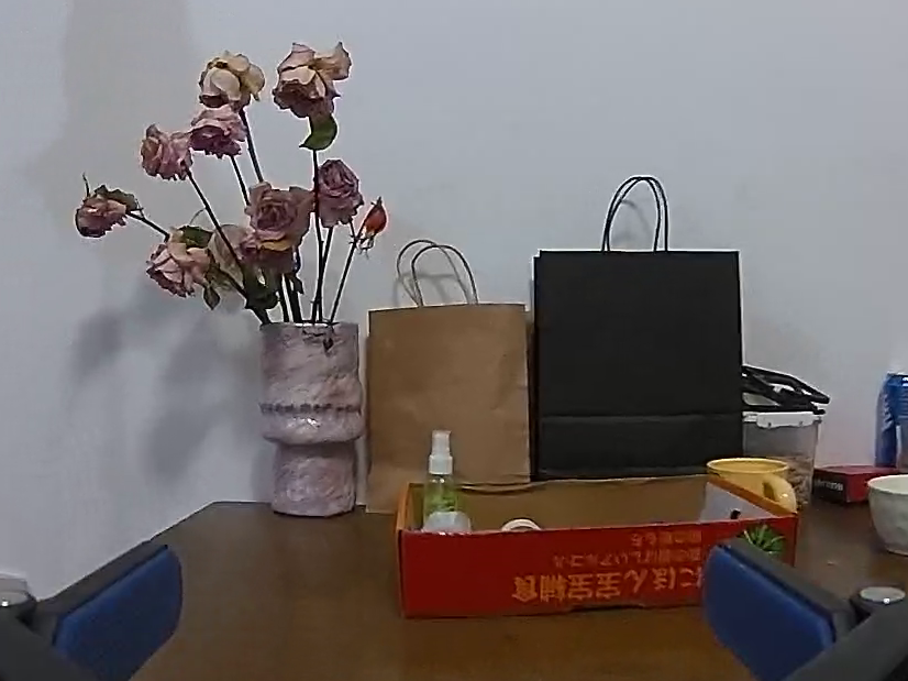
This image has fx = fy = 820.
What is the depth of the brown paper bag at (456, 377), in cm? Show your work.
Real size ≈ 20.9 cm
Edges: (366, 377), (527, 377)
Apparent size = 527 − 366 = 161 px
Distance = focal length × real size ÷ apparent size = 820 × 20.9 ÷ 161 = 106.4 cm
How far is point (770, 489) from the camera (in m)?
0.817
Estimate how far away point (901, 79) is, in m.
1.055
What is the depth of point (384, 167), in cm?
110.9
